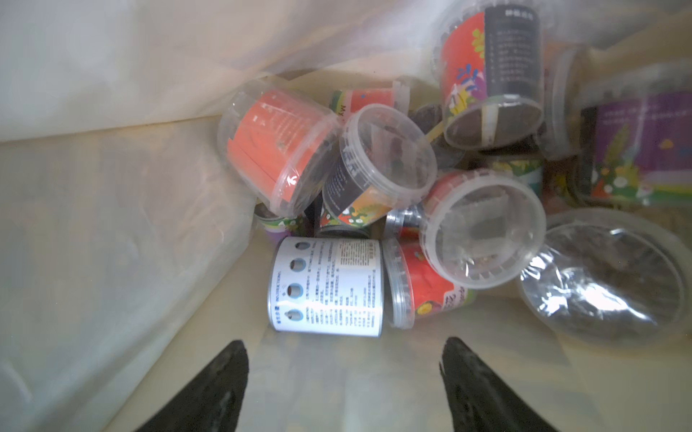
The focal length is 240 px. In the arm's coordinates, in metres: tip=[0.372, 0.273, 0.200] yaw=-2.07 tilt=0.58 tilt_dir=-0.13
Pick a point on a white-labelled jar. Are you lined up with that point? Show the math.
White-labelled jar: at (325, 286)
Going straight down, the gripper lands at: (370, 300)
Gap right in the picture ≈ -0.032 m
Gap up in the picture ≈ 0.007 m
Picture right, in the arm's axes = (cos(yaw), sin(yaw)) = (cos(-2.07), sin(-2.07)) = (-0.479, -0.878)
Picture up, in the arm's axes = (-sin(yaw), cos(yaw)) = (0.878, -0.479)
Move = gap right × picture right + gap up × picture up = -0.032 × (-0.479, -0.878) + 0.007 × (0.878, -0.479) = (0.021, 0.025) m
Goal = tip + move = (0.372, 0.273) + (0.021, 0.025) = (0.393, 0.298) m
Length of the move = √(0.021² + 0.025²) = 0.033 m
Lined up (within 0.02 m)? 0.033 ≥ 0.02, so no
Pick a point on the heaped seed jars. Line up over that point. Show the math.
Heaped seed jars: at (389, 149)
Going straight down, the gripper lands at: (370, 300)
Gap right in the picture ≈ 0.013 m
Gap up in the picture ≈ 0.095 m
Picture right, in the arm's axes = (cos(yaw), sin(yaw)) = (cos(-2.07), sin(-2.07)) = (-0.479, -0.878)
Picture up, in the arm's axes = (-sin(yaw), cos(yaw)) = (0.878, -0.479)
Move = gap right × picture right + gap up × picture up = 0.013 × (-0.479, -0.878) + 0.095 × (0.878, -0.479) = (0.077, -0.057) m
Goal = tip + move = (0.372, 0.273) + (0.077, -0.057) = (0.449, 0.216) m
Length of the move = √(0.077² + (-0.057)²) = 0.096 m
Already lined up (within 0.02 m)? 0.096 ≥ 0.02, so no
